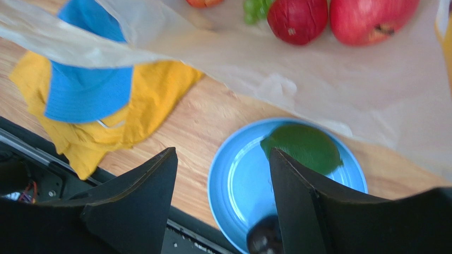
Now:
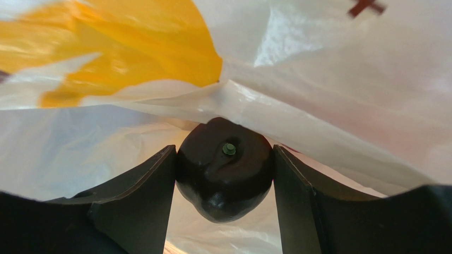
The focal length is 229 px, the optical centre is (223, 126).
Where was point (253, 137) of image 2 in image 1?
out of view
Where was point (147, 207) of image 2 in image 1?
on the gripper
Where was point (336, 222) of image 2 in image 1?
on the gripper
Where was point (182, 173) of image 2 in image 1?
moved
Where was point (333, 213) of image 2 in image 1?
on the gripper
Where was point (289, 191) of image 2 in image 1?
on the gripper
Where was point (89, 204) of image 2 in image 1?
on the gripper
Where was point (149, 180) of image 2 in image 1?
on the gripper
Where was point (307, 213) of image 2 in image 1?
on the gripper
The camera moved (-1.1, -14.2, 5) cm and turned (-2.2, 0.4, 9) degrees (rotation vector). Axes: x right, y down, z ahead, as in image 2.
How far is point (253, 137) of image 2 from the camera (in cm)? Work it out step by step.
Match in image 1: out of view, so can't triangulate
Depth ≈ 14.6 cm
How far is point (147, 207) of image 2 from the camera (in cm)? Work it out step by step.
Match in image 1: it moves with the camera, so can't triangulate
Depth ≈ 9.4 cm
